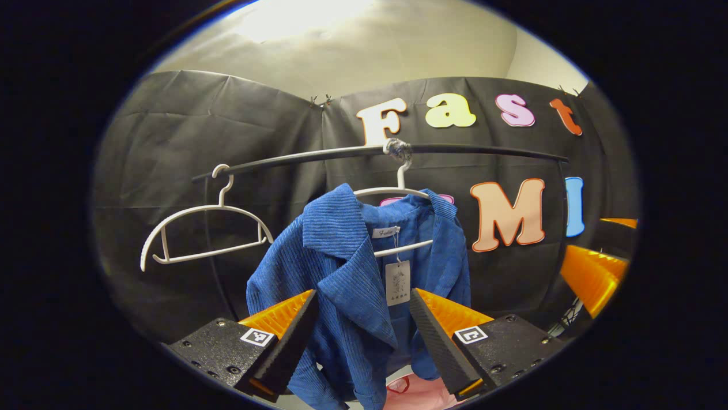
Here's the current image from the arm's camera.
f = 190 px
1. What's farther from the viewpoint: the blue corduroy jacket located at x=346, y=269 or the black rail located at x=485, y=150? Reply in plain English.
The black rail is the farther one.
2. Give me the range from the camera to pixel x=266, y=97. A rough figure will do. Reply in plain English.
That's 71 cm.
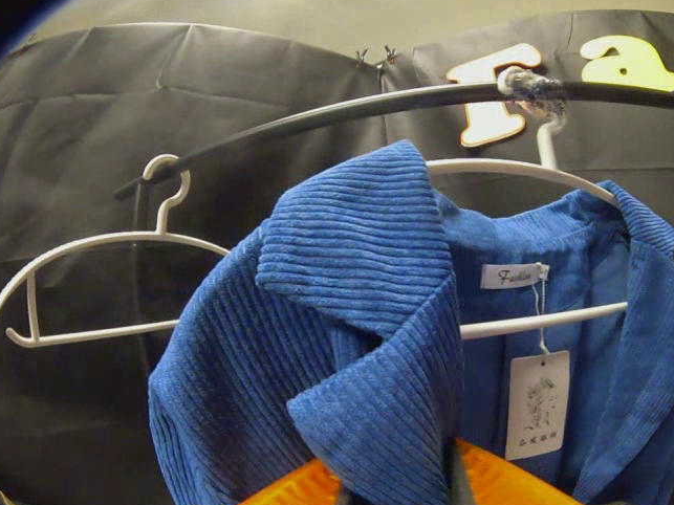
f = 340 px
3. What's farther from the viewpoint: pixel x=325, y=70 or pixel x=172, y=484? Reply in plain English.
Pixel x=325, y=70 is the farther one.
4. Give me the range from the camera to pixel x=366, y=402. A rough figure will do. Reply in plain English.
That's 9 cm.
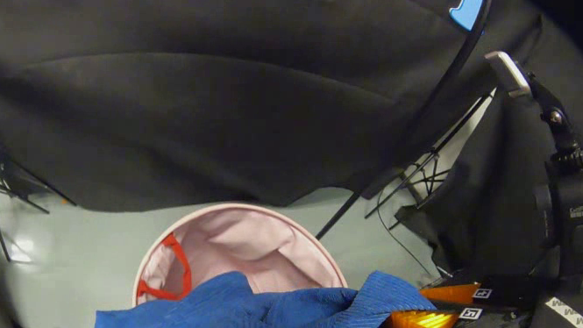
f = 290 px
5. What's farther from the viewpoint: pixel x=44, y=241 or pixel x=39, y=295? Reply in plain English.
Pixel x=44, y=241 is the farther one.
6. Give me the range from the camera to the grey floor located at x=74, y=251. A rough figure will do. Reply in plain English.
That's 78 cm.
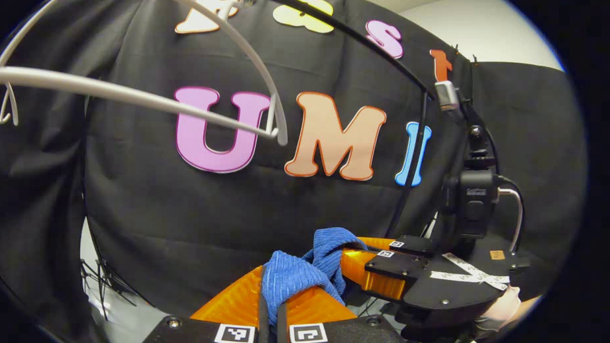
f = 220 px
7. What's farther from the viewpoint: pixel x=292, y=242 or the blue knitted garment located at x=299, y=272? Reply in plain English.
Pixel x=292, y=242 is the farther one.
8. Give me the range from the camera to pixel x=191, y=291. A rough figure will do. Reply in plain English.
That's 70 cm.
